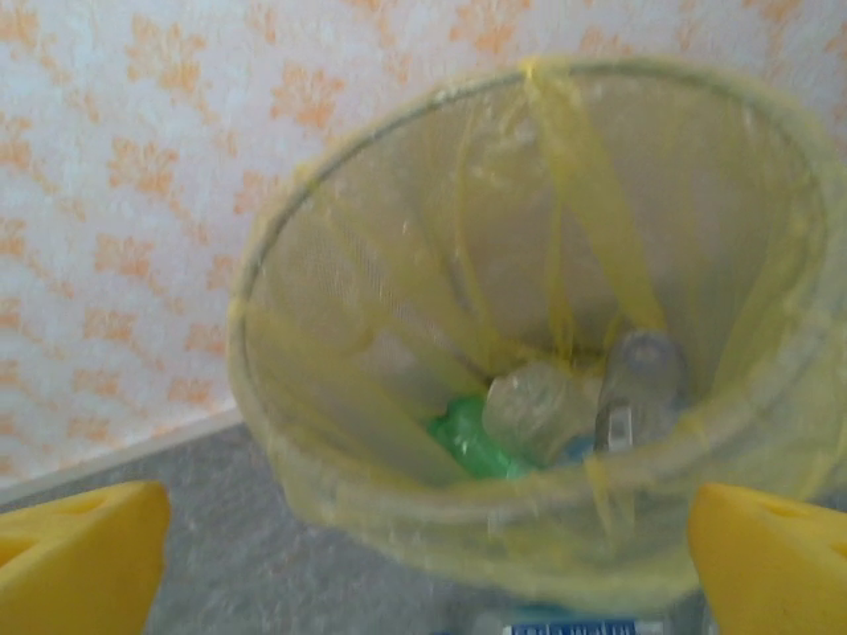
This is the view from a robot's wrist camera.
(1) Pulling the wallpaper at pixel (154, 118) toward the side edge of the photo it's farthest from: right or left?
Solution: right
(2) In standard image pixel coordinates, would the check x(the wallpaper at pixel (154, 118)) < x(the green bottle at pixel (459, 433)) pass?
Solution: yes
